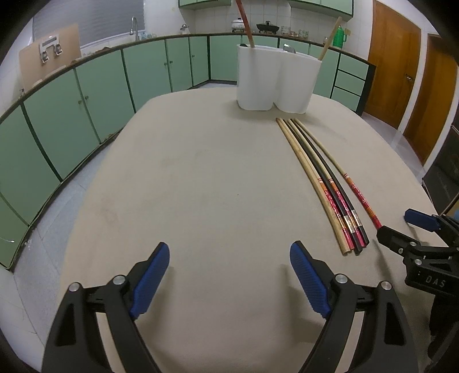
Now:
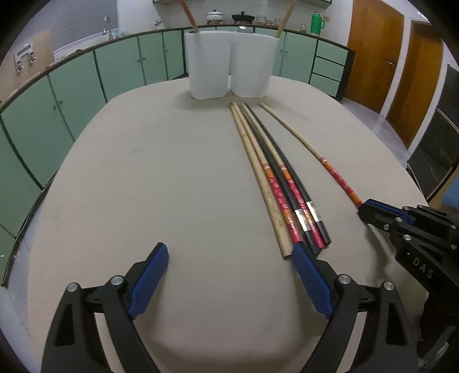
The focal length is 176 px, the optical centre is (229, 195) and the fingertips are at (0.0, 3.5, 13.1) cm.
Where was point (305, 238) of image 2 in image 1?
[352, 239]
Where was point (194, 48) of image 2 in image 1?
[248, 62]
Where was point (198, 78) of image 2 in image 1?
[248, 90]
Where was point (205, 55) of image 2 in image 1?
[259, 70]
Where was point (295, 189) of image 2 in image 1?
[341, 199]
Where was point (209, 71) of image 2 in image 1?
[259, 85]
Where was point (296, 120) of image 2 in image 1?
[334, 139]
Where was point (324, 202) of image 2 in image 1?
[359, 213]
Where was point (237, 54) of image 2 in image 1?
[286, 72]
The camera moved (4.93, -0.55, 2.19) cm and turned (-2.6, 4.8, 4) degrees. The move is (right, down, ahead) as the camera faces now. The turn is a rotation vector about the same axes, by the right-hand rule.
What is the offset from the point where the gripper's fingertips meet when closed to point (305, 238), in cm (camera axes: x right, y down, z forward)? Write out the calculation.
In image 1: (352, 239)
Lens distortion: too large to triangulate
Estimated depth ~ 12.3 cm
Right of the camera ~ 5.8 cm
Down from the camera ~ 3.3 cm
From the fingertips = (right, down, depth) - fingertips = (5.8, 3.3, 12.3) - (0.0, 3.5, 13.1) = (5.8, -0.2, -0.8) cm
Between the fingers? no
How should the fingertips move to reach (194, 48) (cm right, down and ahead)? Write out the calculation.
In image 1: (248, 62)
Lens distortion: too large to triangulate
Estimated depth ~ 18.8 cm
Right of the camera ~ -5.2 cm
Down from the camera ~ -21.7 cm
From the fingertips = (right, down, depth) - fingertips = (-5.2, -21.7, 18.8) - (0.0, 3.5, 13.1) = (-5.2, -25.2, 5.7) cm
Between the fingers? no
